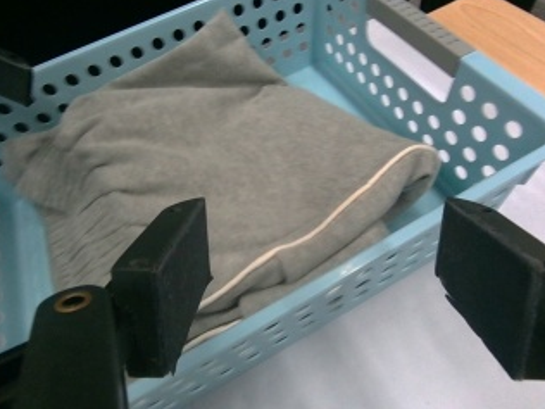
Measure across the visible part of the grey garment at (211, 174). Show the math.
True size: about 20.1 cm
Opposite edges: (51, 270), (329, 105)
Apparent size = sqrt((329 - 51)^2 + (270 - 105)^2) = 323 px
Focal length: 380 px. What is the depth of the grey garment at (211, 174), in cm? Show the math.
Depth = focal length * true size / apparent size = 380 * 20.1 / 323 = 23.6 cm
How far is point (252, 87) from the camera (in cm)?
27.4
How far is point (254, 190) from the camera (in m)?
0.216
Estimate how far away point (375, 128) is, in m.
0.221
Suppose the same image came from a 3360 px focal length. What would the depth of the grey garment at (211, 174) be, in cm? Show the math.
Depth = focal length * true size / apparent size = 3360 * 20.1 / 323 = 209.1 cm
